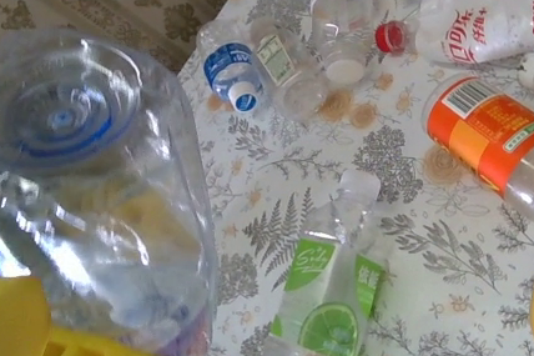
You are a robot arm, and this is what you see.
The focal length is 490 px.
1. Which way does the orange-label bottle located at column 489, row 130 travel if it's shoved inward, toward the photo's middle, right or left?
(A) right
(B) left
B
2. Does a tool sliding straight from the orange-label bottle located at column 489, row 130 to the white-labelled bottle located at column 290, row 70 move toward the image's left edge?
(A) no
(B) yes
B
